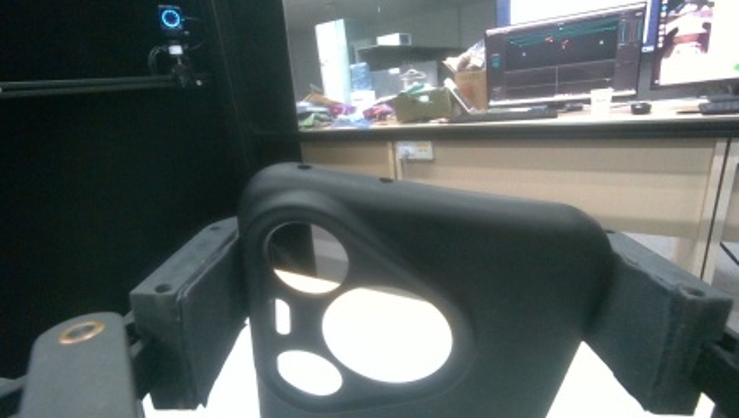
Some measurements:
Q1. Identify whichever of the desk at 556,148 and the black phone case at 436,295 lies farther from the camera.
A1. The desk

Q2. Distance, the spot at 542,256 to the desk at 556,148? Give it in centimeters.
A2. Around 154 cm

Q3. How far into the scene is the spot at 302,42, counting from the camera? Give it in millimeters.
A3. Around 3205 mm

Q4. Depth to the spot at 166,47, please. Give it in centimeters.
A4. Around 129 cm

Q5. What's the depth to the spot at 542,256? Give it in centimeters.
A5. Around 7 cm

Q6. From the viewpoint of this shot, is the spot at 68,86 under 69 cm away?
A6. No

